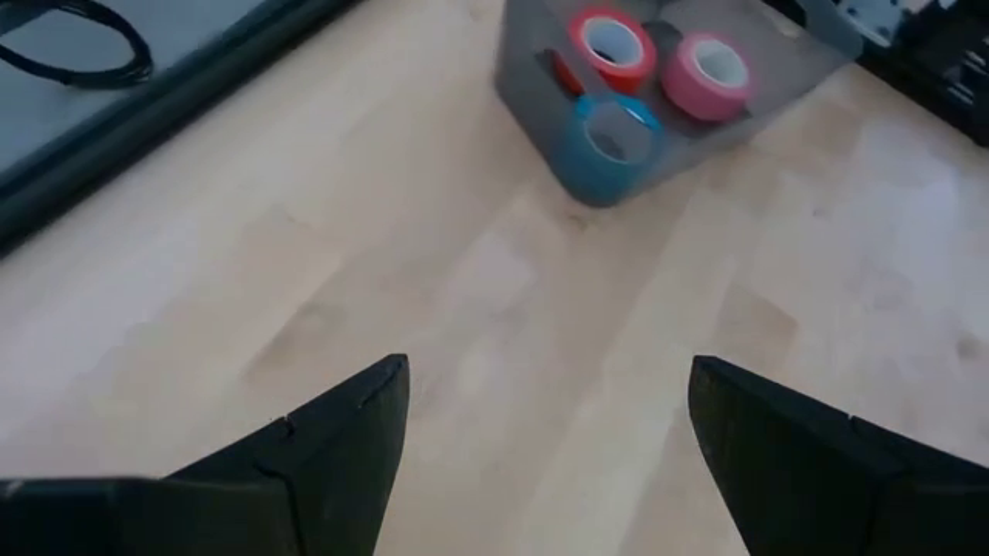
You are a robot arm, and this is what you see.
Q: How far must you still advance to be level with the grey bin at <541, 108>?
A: About 20.9 centimeters
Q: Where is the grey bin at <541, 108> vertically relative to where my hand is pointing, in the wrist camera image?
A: Up 5.1 centimeters
